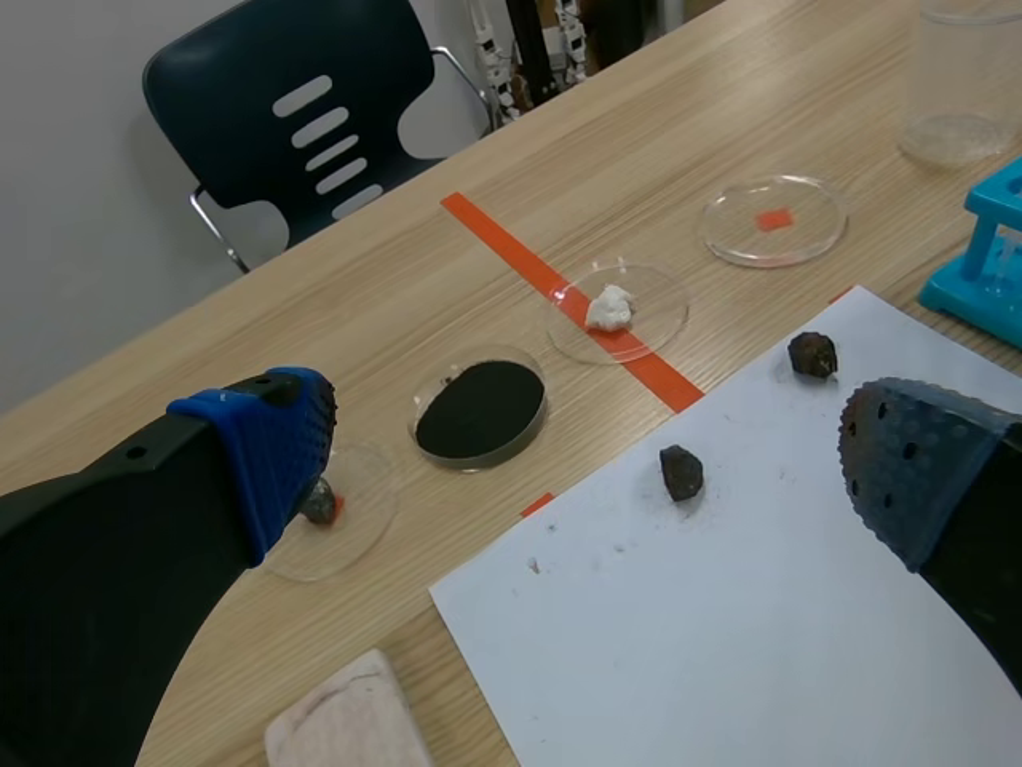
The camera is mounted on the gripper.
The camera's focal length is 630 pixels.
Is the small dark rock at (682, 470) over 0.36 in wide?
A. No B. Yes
B
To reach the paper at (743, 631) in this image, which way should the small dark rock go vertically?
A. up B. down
B
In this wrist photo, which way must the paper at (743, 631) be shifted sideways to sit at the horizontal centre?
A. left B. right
A
